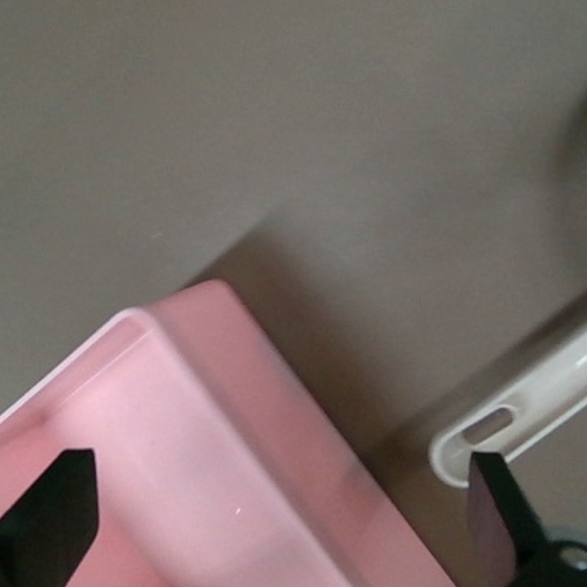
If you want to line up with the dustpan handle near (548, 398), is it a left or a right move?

Right

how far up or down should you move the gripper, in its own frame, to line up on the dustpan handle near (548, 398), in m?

0.045 m down

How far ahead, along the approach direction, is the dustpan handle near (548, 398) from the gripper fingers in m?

About 0.209 m

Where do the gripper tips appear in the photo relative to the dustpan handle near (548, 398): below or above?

Below

